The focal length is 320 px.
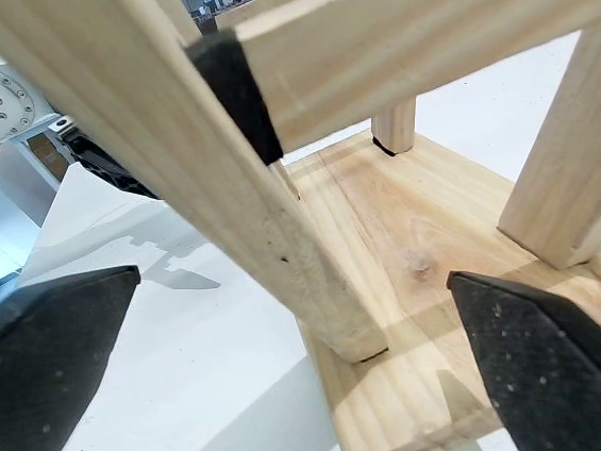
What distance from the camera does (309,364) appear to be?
0.169m

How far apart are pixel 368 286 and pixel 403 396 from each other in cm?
5.9

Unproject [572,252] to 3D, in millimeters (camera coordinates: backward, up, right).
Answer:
(-136, -12, 114)

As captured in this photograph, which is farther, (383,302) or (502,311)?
(383,302)

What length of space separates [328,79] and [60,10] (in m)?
0.045

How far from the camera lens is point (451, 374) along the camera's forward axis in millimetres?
120

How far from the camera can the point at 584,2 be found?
71mm

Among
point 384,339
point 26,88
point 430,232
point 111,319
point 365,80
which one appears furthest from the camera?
point 26,88

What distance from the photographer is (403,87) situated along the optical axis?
73 mm

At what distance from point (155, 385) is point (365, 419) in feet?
0.447

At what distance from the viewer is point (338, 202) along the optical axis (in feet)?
0.787

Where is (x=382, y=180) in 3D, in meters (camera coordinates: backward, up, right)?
(-0.249, 0.034, 0.062)

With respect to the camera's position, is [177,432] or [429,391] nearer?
[429,391]

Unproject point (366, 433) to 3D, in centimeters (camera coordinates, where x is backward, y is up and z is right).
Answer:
(-11.1, -7.6, 2.4)

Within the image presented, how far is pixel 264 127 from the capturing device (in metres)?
0.069

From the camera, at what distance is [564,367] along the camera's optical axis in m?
0.060

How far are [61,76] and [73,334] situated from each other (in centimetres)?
5.8

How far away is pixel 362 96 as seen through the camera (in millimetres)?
72

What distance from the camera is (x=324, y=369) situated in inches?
5.44

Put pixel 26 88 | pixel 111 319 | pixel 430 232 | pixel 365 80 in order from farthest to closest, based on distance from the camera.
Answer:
pixel 26 88, pixel 430 232, pixel 111 319, pixel 365 80

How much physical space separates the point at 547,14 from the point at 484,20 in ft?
0.045

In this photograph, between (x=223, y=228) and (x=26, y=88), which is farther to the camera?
(x=26, y=88)

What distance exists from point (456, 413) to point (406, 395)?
0.018 m
